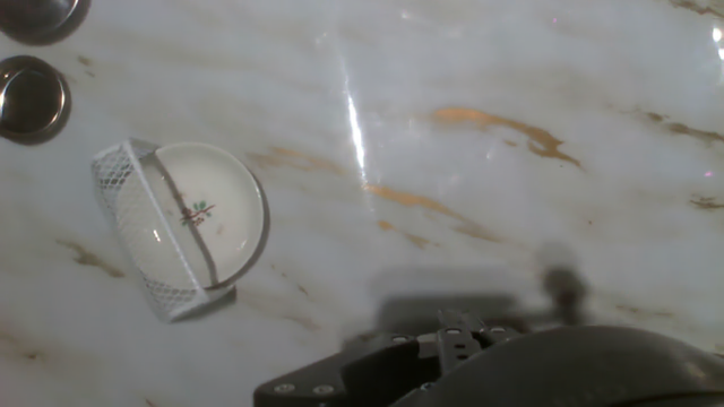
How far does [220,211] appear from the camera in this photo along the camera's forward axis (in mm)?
366

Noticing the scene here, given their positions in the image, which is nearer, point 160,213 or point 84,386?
point 160,213

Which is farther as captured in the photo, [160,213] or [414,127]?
[414,127]

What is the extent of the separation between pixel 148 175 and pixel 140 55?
3.56 inches

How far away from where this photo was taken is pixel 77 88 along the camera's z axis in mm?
375

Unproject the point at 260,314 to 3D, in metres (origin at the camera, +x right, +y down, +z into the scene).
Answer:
(-0.079, 0.079, 0.371)

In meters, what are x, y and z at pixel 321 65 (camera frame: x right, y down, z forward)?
(-0.035, -0.102, 0.372)

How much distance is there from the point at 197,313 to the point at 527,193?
0.833 feet

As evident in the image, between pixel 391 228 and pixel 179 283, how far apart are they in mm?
147

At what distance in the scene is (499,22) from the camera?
369mm

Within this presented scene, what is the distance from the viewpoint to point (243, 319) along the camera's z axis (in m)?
0.371

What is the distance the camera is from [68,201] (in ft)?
1.230

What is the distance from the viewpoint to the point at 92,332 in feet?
1.225

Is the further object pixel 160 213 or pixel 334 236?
pixel 334 236

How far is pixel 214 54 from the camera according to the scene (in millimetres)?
374

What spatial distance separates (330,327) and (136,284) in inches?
5.70

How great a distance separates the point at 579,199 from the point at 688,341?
0.417 ft

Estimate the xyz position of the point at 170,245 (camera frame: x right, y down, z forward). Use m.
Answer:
(-0.123, 0.025, 0.318)

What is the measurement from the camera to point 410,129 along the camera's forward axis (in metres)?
0.371

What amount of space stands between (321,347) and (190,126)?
0.187 m

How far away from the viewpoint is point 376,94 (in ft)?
1.219
